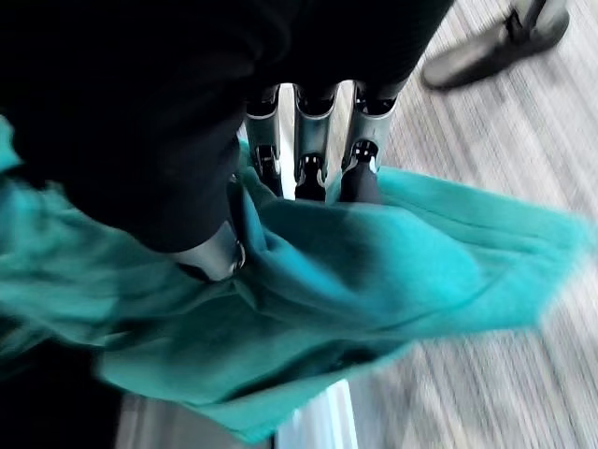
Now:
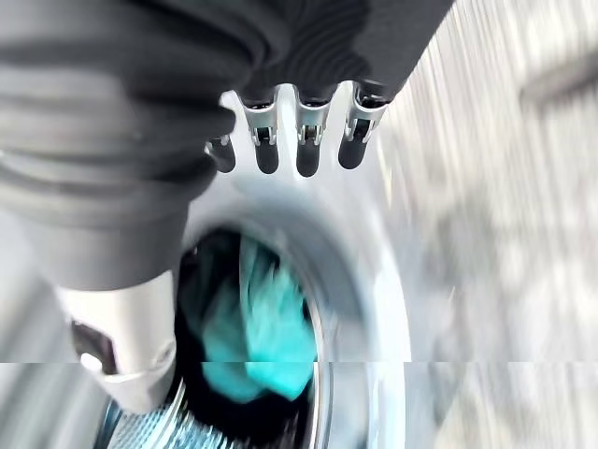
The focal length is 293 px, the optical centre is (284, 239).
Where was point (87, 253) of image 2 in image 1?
moved
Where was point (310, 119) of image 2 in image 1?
moved
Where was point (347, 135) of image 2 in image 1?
moved
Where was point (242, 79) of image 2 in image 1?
on the gripper
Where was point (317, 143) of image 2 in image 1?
moved
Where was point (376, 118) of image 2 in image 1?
moved
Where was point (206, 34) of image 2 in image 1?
on the gripper
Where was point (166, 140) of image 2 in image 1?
on the gripper
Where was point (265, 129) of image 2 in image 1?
on the gripper
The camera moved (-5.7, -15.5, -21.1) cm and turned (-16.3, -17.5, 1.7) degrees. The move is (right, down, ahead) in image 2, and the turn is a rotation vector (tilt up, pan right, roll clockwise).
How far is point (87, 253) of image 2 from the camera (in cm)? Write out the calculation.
In image 1: it moved, so can't triangulate
Depth by eye ~ 6.3 cm
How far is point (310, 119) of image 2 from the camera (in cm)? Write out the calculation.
In image 1: it moved, so can't triangulate
Depth by eye ~ 13.6 cm
